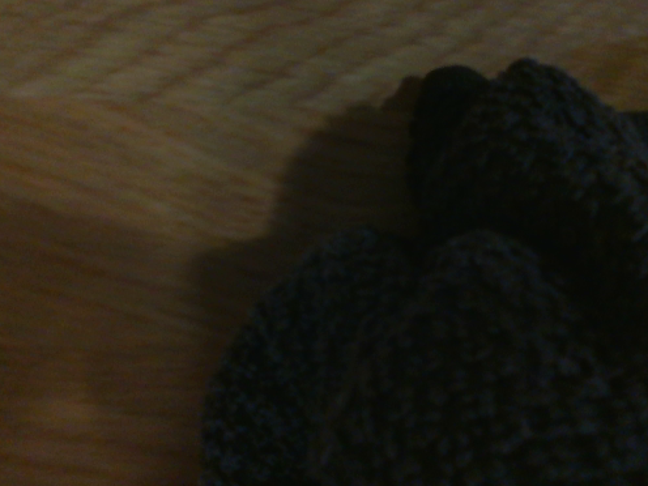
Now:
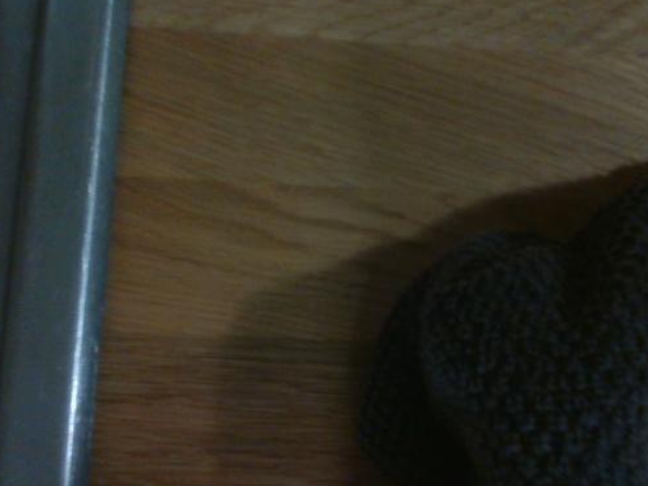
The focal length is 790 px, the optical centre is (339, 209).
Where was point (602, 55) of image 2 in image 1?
[45, 107]
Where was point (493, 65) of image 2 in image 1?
out of view
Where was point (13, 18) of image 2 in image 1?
out of view
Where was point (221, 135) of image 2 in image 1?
out of view
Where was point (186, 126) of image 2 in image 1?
out of view
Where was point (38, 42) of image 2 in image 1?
out of view
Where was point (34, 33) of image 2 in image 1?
out of view
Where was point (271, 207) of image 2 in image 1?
out of view
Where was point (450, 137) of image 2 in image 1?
out of view
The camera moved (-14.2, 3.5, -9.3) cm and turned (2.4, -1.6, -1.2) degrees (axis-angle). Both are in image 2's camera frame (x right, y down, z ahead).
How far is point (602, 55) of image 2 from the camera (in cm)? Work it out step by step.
In image 1: (45, 107)
Lens distortion: small
Corrected for the turn = (45, 107) rotated by (-2.4, 1.6, 1.2) degrees = (73, 136)
Parallax in x = 73 − 602 = -529 px
Pixels from centre = 73 − 339 = -266 px
Depth = (focal length × move right − pixels from centre × move ahead) ÷ parallax = (790 × (-14.2) − (-266) × (-9.3)) ÷ (-529) = (-11218 − 2473.8) ÷ (-529) = -13691.8 ÷ (-529) = 25.9 cm
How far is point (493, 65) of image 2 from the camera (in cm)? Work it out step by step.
In image 1: out of view, so can't triangulate
Depth ≈ 25.8 cm
